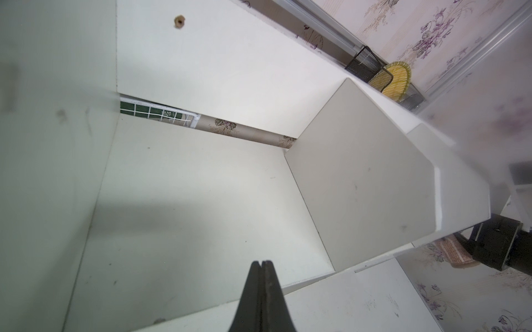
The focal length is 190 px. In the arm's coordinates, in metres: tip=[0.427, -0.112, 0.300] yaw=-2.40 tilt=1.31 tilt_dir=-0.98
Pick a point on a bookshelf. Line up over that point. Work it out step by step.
Bookshelf: at (178, 184)
Spot straight below the gripper: (230, 290)
Offset right in the image ≈ -0.052 m
Offset up in the image ≈ 0.063 m
Image right, in the arm's axes = (cos(yaw), sin(yaw)) = (cos(-2.40), sin(-2.40)) = (-0.737, -0.675)
Image up, in the arm's axes = (-sin(yaw), cos(yaw)) = (0.675, -0.737)
Move = offset right × image right + offset up × image up = -0.052 × (-0.737, -0.675) + 0.063 × (0.675, -0.737) = (0.081, -0.011) m
New position = tip + move = (0.427, -0.112) + (0.081, -0.011) = (0.508, -0.123) m
Length of the move = √(0.081² + (-0.011)²) = 0.082 m
Already lined up (within 0.02 m)? 0.082 ≥ 0.02, so no
